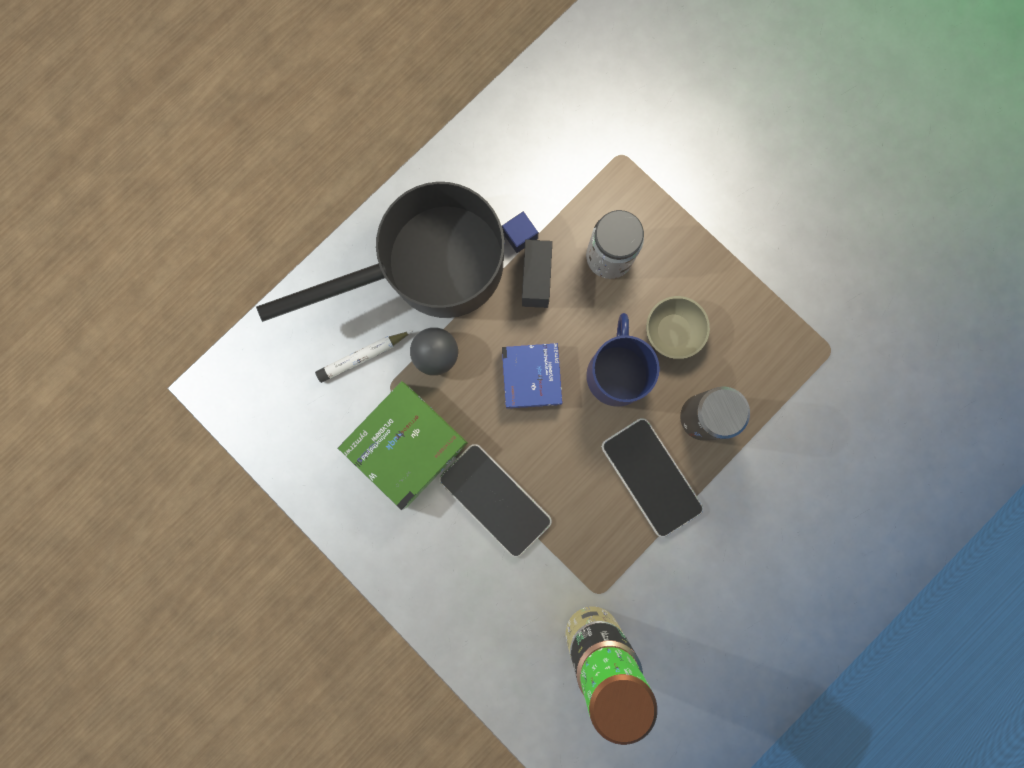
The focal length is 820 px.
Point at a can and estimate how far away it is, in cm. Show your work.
Position in the image: (618, 696)
Edges: (588, 710), (646, 681)
Span in pixels = sqrt((646 - 588)^2 + (710 - 681)^2) = 65 px
True span ≈ 6.2 cm
Depth = focal length * true span / span in pixels = 820 * 6.2 / 65 = 78.2 cm
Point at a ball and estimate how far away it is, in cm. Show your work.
Position in the image: (434, 351)
Edges: (417, 334), (450, 367)
Span in pixels = sqrt((450 - 417)^2 + (367 - 334)^2) = 47 px
True span ≈ 6.3 cm
Depth = focal length * true span / span in pixels = 820 * 6.3 / 47 = 109.9 cm
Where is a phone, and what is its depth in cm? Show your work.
Position in the image: (495, 500)
Edges: (455, 460), (535, 540)
Span in pixels = sqrt((535 - 455)^2 + (540 - 460)^2) = 113 px
True span ≈ 15.6 cm
Depth = focal length * true span / span in pixels = 820 * 15.6 / 113 = 113.2 cm
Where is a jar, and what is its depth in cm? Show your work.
Position in the image: (615, 244)
Edges: (591, 236), (639, 252)
Span in pixels = sqrt((639 - 591)^2 + (252 - 236)^2) = 51 px
True span ≈ 6.5 cm
Depth = focal length * true span / span in pixels = 820 * 6.5 / 51 = 104.5 cm
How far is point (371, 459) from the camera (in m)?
1.096
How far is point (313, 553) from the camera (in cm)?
193.9
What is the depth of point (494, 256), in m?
1.167
